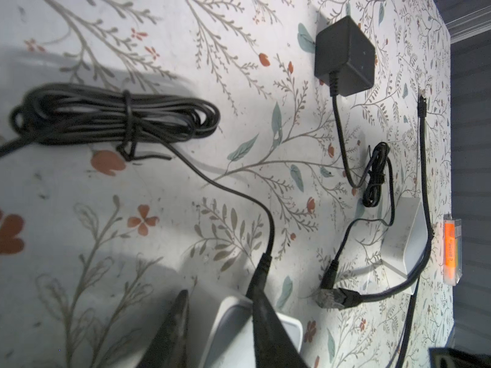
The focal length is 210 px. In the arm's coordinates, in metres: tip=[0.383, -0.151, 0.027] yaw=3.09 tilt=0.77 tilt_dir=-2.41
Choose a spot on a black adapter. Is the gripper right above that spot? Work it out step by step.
Black adapter: at (344, 51)
Going straight down, the gripper lands at: (218, 303)
Error right in the image ≈ 0.102 m
Error up in the image ≈ 0.142 m
Image right, in the arm's axes = (cos(yaw), sin(yaw)) = (cos(3.09), sin(3.09)) = (-0.999, 0.052)
Image up, in the arm's axes = (-sin(yaw), cos(yaw)) = (-0.052, -0.999)
Move = error right × image right + error up × image up = 0.102 × (-0.999, 0.052) + 0.142 × (-0.052, -0.999) = (-0.109, -0.137) m
New position = tip + move = (0.383, -0.151) + (-0.109, -0.137) = (0.274, -0.288) m
Length of the move = √((-0.109)² + (-0.137)²) = 0.175 m
Lined up (within 0.02 m)? 0.175 ≥ 0.02, so no
